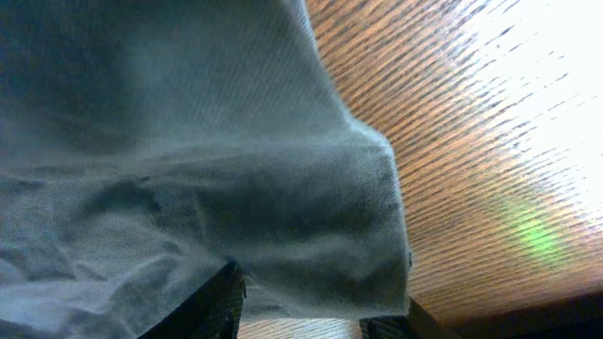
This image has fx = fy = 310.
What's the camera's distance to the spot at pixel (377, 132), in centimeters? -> approximately 6.7 cm
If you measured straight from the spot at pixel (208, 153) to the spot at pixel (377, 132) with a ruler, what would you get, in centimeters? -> approximately 4.0 cm
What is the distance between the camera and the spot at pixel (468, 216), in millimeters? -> approximately 80 mm
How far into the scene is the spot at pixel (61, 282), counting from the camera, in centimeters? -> approximately 10.3 cm
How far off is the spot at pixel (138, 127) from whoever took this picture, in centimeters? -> approximately 6.9 cm
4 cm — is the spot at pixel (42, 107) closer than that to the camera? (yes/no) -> no
